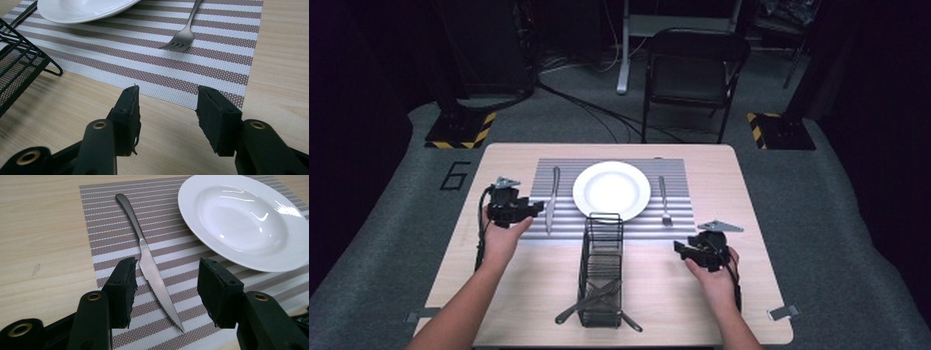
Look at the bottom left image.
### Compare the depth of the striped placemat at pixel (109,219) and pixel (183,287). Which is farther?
The striped placemat at pixel (109,219).

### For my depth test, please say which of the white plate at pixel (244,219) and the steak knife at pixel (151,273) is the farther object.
The white plate.

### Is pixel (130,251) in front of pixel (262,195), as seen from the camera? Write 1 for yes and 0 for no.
1

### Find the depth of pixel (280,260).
Approximately 0.207 m.

